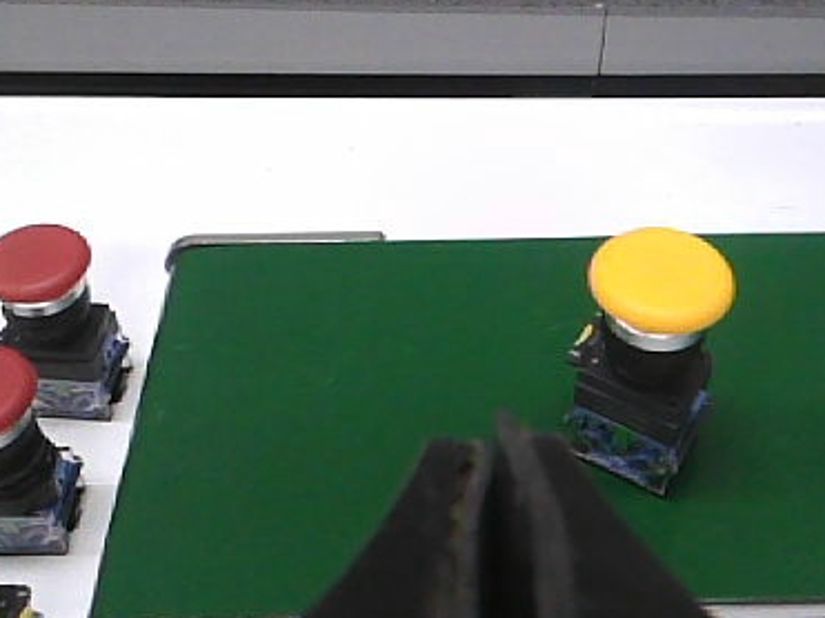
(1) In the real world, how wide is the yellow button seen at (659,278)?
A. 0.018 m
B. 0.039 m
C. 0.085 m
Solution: B
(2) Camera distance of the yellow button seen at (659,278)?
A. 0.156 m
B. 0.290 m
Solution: B
